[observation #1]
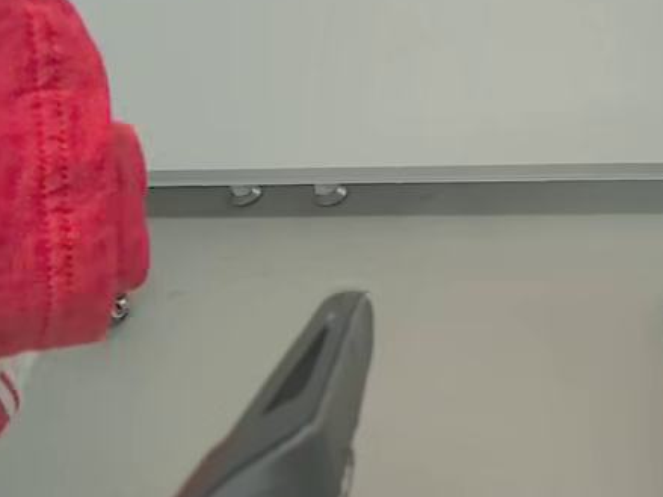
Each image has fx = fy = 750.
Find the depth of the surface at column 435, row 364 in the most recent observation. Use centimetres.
65 centimetres.
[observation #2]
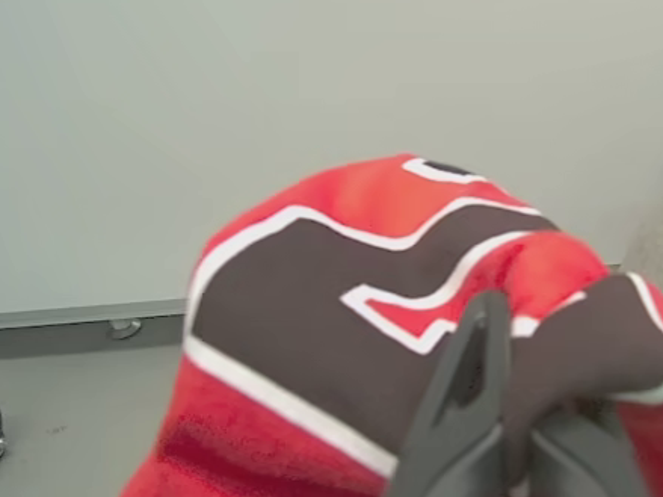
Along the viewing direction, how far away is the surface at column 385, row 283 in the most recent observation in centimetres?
11 centimetres.
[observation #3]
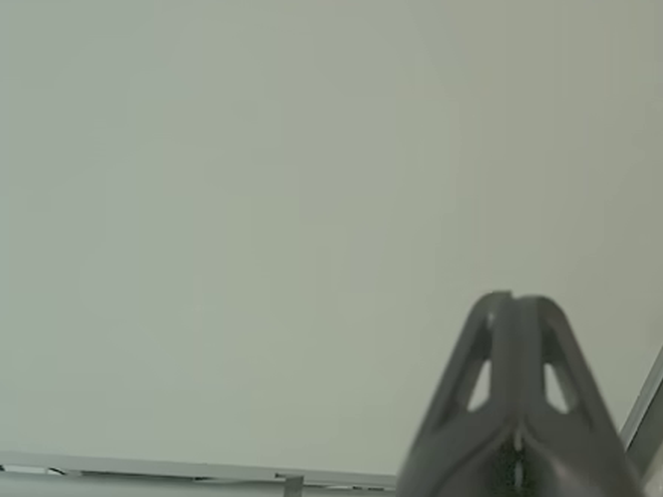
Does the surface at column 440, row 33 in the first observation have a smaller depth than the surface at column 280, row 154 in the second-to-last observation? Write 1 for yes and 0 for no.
1
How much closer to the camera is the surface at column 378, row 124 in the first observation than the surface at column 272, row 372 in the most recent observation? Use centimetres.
12 centimetres.
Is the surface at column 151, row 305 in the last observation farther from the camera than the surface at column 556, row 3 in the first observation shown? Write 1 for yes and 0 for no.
1
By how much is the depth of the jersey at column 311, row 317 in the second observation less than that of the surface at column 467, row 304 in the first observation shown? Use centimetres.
59 centimetres.
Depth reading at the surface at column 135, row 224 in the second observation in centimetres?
81 centimetres.
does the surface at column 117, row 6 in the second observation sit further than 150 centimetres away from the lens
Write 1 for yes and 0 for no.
0
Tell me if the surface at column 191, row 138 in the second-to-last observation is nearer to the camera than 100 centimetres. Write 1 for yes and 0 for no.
1
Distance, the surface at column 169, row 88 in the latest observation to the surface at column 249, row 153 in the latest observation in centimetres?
9 centimetres.
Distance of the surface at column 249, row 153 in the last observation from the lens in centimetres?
70 centimetres.
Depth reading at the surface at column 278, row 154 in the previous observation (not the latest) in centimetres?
75 centimetres.
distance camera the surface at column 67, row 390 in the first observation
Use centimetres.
74 centimetres.
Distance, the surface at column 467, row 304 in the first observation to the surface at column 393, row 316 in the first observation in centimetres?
7 centimetres.
